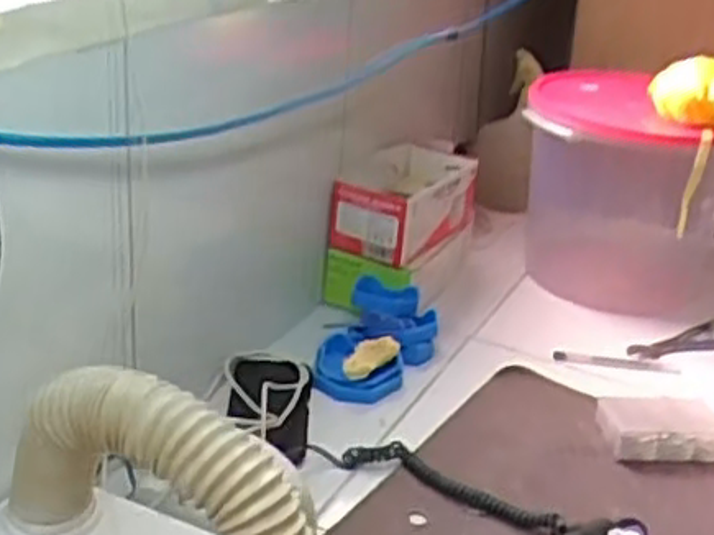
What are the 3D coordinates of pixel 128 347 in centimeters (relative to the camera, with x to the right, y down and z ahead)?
(-25.4, 8.9, 110.5)

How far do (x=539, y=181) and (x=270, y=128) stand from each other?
562 mm

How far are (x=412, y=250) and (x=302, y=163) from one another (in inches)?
6.76

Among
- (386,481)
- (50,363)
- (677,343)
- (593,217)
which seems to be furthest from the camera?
(593,217)

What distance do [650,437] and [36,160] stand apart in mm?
650

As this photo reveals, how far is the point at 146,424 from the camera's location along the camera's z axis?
0.663m

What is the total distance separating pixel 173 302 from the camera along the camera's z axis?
3.510 feet

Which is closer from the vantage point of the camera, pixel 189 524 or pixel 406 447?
pixel 189 524

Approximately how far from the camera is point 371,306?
3.768ft

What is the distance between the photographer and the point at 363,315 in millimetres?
1154

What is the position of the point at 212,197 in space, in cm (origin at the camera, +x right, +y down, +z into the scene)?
(-14.6, -7.1, 100.7)

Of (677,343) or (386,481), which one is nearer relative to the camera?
(386,481)

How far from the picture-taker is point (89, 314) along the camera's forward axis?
40.79 inches

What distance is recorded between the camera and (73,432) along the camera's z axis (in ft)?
2.184

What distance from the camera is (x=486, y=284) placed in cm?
139.3

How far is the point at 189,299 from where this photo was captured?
1076mm

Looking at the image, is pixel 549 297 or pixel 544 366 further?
pixel 549 297

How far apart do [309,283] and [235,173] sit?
8.90 inches

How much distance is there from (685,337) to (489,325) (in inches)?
9.22

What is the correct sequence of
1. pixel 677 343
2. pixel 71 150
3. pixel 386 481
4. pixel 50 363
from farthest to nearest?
1. pixel 677 343
2. pixel 50 363
3. pixel 386 481
4. pixel 71 150

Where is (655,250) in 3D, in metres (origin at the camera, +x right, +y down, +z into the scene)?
(0.390, -0.023, 1.317)

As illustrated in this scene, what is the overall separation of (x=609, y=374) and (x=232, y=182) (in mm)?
477

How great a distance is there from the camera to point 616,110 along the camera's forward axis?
135.5cm
